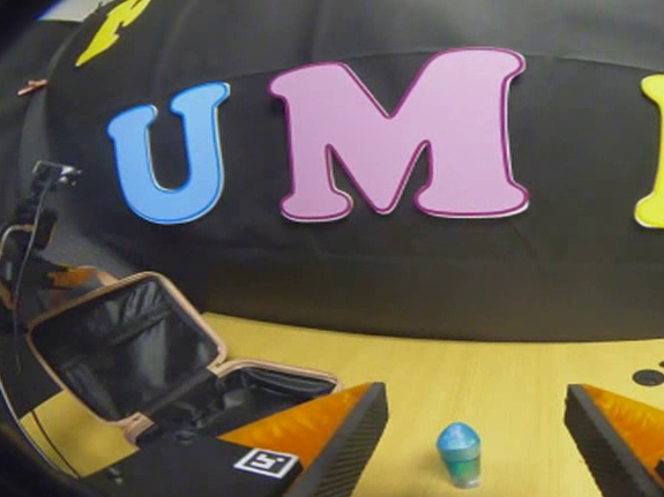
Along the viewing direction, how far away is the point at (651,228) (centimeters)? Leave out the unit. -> 32.7
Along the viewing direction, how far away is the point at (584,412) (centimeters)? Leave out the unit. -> 8.5
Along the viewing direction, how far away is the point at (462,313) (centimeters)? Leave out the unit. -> 52.9
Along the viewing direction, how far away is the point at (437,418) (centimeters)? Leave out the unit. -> 41.3
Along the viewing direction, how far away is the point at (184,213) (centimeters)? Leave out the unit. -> 66.9
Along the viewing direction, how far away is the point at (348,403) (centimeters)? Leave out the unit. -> 12.7
